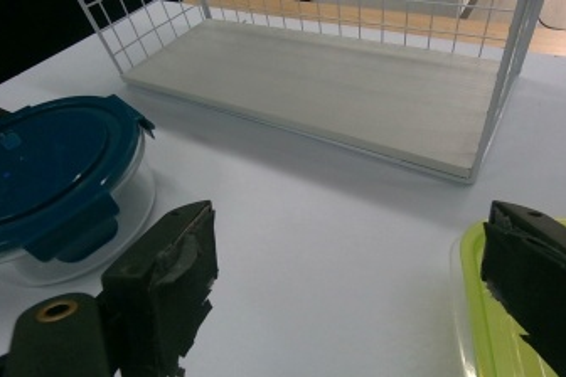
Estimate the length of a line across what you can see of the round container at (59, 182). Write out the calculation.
Physical span ≈ 13.7 cm
Opposite edges: (58, 100), (58, 281)
Span in the image = 281 - 100 = 181 px
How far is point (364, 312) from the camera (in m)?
0.219
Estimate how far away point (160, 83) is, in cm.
39.4
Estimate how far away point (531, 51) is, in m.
0.402
